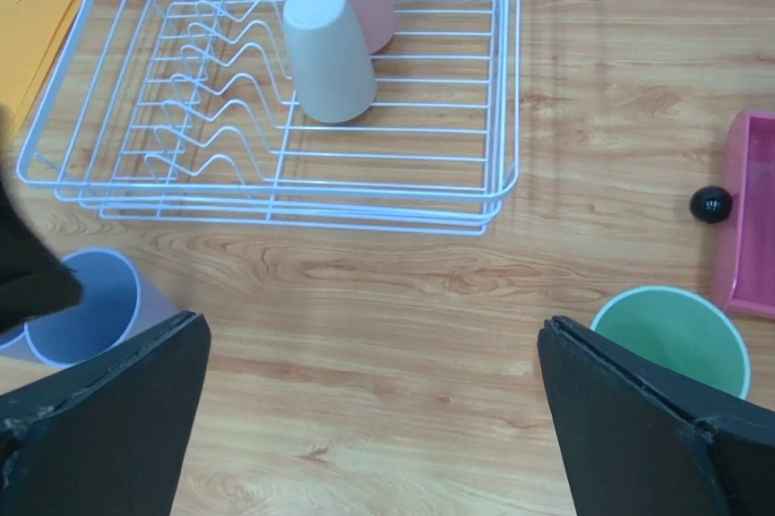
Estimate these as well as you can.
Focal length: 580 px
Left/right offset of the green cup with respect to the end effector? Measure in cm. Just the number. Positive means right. 20.2
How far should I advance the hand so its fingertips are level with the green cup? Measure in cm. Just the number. 12.3
